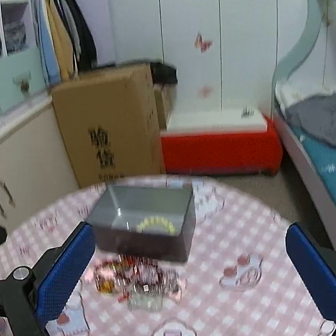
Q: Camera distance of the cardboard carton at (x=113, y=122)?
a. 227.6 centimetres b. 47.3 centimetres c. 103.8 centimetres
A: c.
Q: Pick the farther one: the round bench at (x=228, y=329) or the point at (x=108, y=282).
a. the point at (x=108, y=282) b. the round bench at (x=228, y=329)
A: a.
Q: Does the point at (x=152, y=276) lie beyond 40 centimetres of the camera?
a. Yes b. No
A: b.
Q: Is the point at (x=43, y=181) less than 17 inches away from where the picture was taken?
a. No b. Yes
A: a.
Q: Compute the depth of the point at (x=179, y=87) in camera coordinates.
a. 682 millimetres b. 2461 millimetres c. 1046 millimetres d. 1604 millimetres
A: d.
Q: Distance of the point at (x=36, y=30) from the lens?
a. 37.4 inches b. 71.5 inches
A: a.
